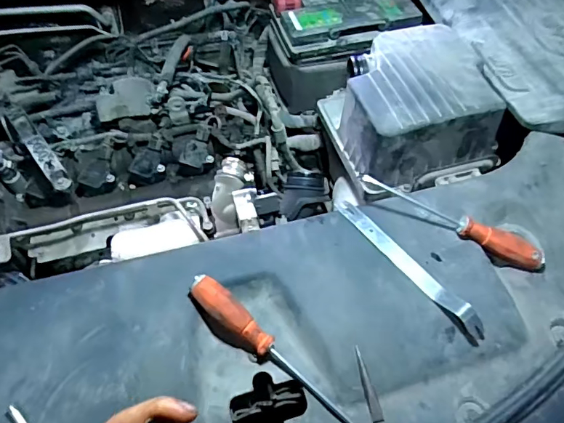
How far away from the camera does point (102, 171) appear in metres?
0.814

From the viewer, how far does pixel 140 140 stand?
83.7cm

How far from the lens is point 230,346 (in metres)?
0.539

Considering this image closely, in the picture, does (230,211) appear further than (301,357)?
Yes

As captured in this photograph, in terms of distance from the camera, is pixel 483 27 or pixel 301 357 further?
pixel 483 27

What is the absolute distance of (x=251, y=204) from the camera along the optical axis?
0.725 metres

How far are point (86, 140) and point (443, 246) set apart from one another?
0.632 meters

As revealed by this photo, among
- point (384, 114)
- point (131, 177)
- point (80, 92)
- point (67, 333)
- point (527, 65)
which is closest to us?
point (67, 333)

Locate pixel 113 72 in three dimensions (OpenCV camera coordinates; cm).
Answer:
(-36.7, -30.2, 101.7)

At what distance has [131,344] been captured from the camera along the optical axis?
0.511m

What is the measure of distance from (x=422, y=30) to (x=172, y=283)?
0.608 metres

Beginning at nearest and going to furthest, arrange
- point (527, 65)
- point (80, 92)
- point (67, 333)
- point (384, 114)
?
point (67, 333) < point (384, 114) < point (527, 65) < point (80, 92)

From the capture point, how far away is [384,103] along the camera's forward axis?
0.696 m

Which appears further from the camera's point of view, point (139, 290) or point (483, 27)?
point (483, 27)

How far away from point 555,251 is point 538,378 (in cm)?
19.4

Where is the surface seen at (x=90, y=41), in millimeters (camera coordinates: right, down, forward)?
(-458, -408, 1122)

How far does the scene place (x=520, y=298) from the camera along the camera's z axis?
58.6 centimetres

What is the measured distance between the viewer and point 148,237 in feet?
2.494

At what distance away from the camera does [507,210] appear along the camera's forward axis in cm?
64.7

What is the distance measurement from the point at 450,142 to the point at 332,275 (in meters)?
0.321

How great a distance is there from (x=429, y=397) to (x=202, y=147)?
55.9cm

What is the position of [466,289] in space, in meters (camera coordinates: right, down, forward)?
(0.224, 0.095, 0.564)

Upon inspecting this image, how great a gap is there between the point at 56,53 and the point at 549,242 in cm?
109.8
